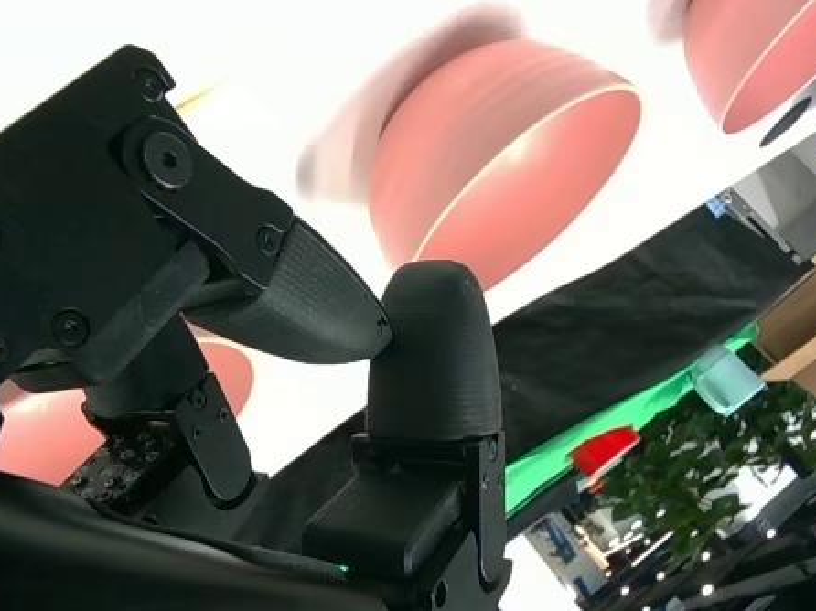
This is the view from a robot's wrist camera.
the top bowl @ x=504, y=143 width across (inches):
4
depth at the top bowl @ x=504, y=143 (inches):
10
